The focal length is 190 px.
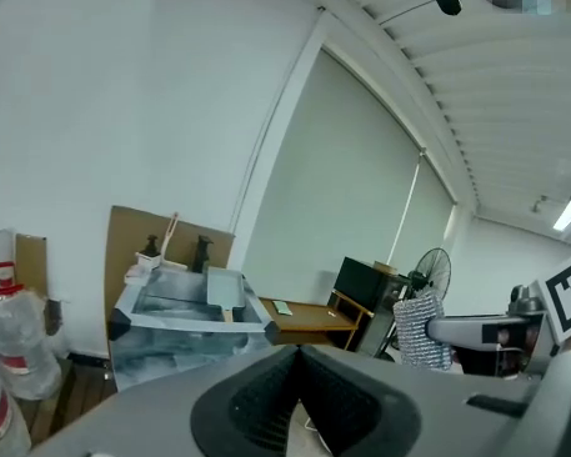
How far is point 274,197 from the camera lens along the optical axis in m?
1.278

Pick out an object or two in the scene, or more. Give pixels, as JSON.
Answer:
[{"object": "table", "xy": [171, 317]}]

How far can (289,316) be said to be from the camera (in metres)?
0.989

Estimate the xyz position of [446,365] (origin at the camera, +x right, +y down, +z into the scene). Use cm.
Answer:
(17.2, 14.1, 12.9)

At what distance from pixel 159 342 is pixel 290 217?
3.620 feet

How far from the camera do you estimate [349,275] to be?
1331 mm

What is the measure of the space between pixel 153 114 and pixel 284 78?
2.435 feet

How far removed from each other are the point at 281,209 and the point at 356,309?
866mm

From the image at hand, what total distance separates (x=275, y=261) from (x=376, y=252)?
1245 mm

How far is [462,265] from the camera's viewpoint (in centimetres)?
318.2

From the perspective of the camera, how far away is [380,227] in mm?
1912

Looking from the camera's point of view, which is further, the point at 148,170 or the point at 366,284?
the point at 366,284

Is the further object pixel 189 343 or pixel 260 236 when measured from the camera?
pixel 260 236

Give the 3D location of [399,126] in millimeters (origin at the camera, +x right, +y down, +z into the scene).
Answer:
(1238, -1168, 1806)

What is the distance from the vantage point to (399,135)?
1.831 metres

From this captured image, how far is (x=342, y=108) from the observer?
1410mm

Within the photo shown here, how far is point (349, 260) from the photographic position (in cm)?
138.7

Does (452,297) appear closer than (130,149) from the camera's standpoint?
No
